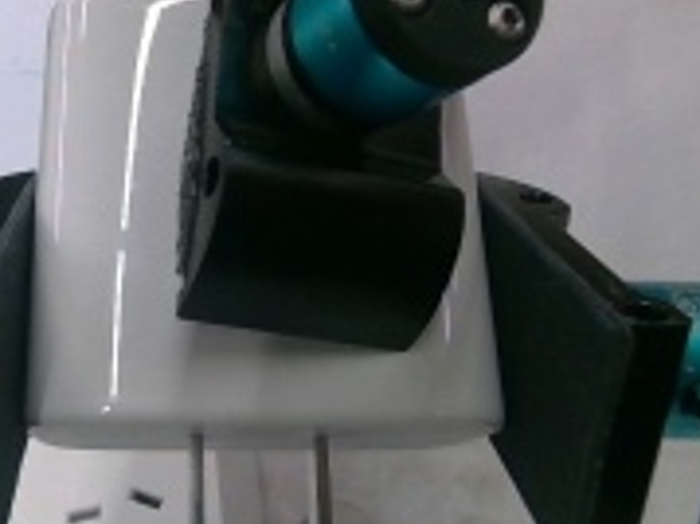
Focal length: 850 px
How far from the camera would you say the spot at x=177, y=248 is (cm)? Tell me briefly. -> The spot at x=177, y=248 has a depth from the camera of 8.6 cm.
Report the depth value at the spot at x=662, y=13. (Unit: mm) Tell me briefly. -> In this image, the depth of the spot at x=662, y=13 is roughly 263 mm.
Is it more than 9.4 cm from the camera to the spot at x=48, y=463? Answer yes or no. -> yes
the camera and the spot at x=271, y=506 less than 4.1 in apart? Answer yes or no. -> no
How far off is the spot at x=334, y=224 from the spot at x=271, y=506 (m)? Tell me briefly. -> From the spot at x=271, y=506 to the spot at x=334, y=224 it is 0.136 m.
